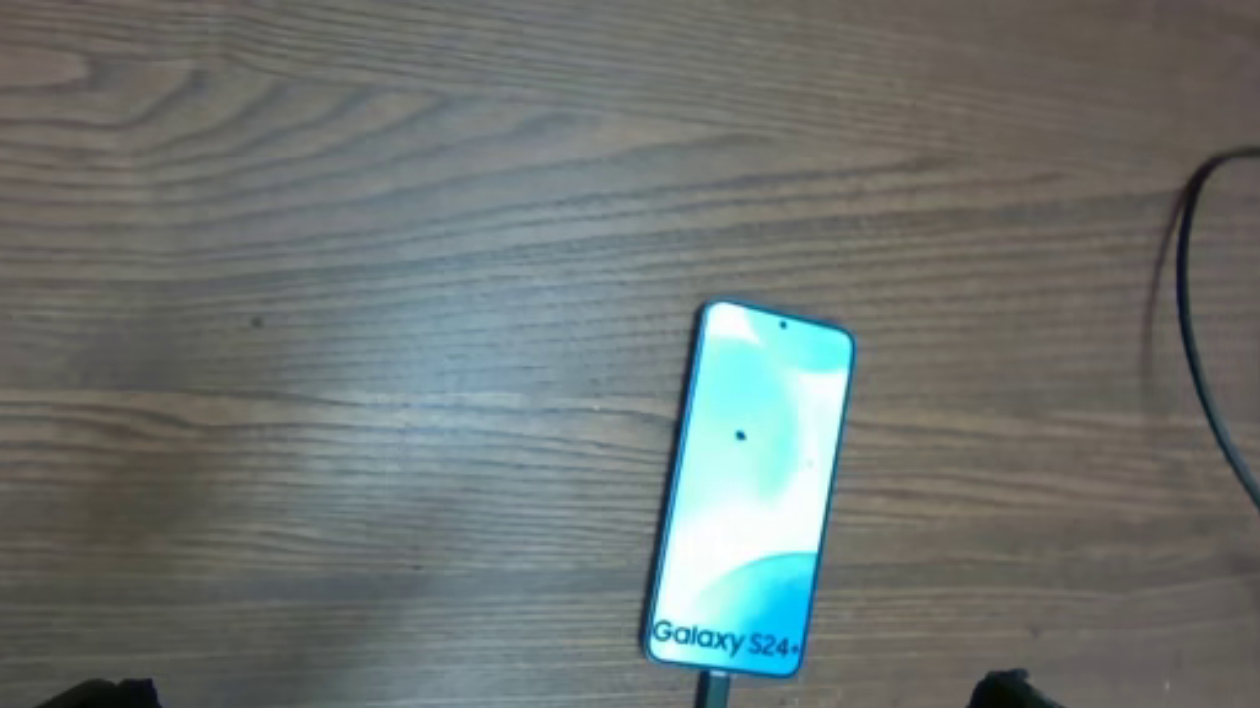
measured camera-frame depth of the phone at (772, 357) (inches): 13.6
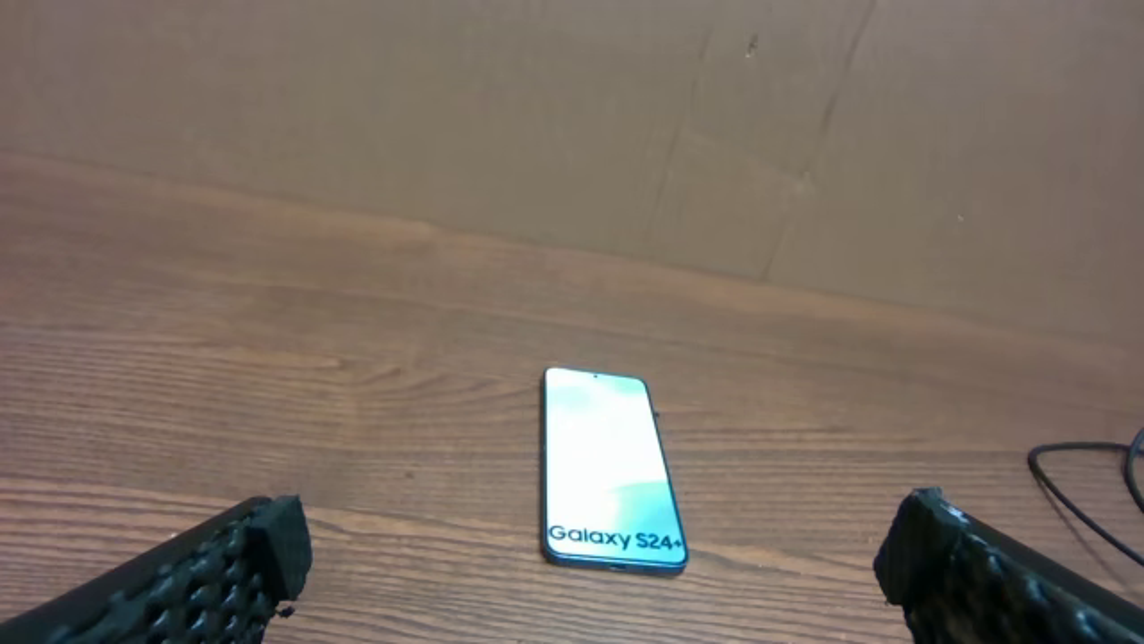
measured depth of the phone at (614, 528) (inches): 11.9
